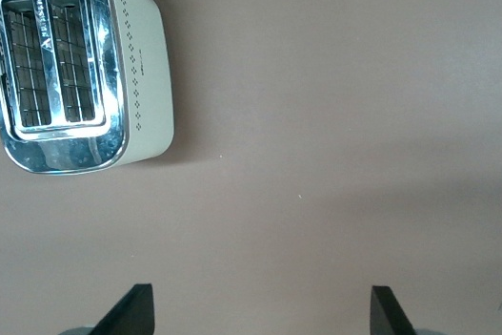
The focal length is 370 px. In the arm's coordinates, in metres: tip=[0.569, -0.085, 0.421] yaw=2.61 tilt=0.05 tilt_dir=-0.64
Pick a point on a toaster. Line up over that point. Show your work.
Toaster: pixel (73, 40)
Where the gripper would land: (292, 185)
Gap right in the image: about -0.249 m
Gap up in the image: about 0.195 m
Image right, in the arm's axes = (cos(yaw), sin(yaw)) = (cos(2.61), sin(2.61)) = (-0.862, 0.507)
Image up, in the arm's axes = (-sin(yaw), cos(yaw)) = (-0.507, -0.862)
Move = gap right * image right + gap up * image up = -0.249 * (-0.862, 0.507) + 0.195 * (-0.507, -0.862) = (0.116, -0.294) m
Goal = tip + move = (0.569, -0.085) + (0.116, -0.294) = (0.685, -0.379) m
Length of the move = sqrt(0.116^2 + (-0.294)^2) = 0.316 m
Lined up before the move (within 0.02 m)? 0.316 >= 0.02, so no
